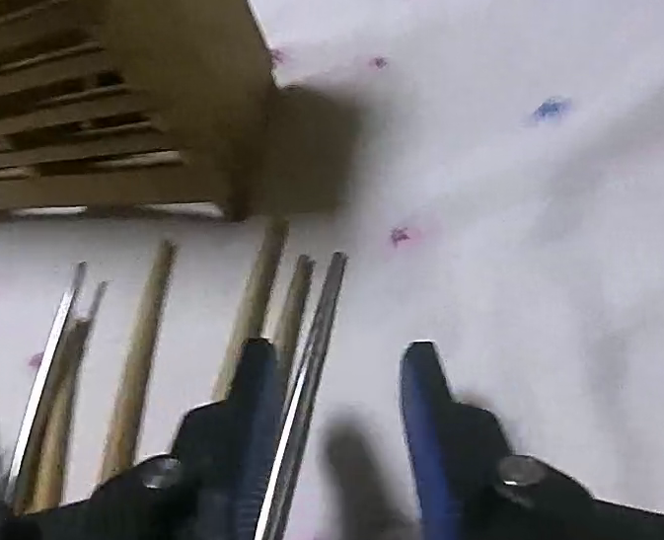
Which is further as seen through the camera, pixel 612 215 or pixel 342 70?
pixel 342 70

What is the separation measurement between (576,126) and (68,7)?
5.58 inches

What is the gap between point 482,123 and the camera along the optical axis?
17.7cm

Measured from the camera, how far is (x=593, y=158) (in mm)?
157

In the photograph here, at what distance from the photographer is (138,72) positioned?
142 millimetres

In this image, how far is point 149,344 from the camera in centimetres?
17.4

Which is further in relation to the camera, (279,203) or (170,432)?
(279,203)

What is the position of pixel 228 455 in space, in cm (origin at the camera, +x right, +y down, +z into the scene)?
(-1.6, 2.9, 9.0)

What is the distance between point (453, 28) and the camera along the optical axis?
205mm

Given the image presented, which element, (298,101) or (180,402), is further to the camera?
(298,101)

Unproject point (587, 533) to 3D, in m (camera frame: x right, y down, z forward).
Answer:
(0.034, 0.036, 0.071)

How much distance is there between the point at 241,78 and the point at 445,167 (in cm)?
7.2

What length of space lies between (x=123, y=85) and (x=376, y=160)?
7.8 centimetres

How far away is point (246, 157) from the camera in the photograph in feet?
0.633

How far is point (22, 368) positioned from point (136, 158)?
0.270ft

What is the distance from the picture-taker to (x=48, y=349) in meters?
0.186

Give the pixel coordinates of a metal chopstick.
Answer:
(292,432)

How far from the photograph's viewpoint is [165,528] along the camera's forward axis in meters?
0.075
